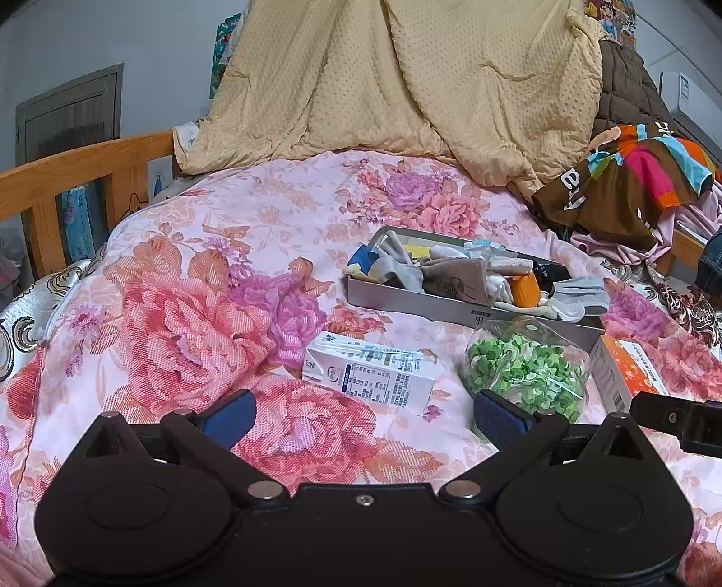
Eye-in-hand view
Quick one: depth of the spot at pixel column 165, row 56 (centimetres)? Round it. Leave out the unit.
90
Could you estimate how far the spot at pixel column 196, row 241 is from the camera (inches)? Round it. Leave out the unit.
12
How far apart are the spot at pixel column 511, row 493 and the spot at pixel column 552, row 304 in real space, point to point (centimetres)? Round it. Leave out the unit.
38
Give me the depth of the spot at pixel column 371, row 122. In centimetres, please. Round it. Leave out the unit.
77
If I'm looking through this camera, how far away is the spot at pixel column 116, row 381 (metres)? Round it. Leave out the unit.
0.18
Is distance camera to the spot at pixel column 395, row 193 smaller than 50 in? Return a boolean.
True
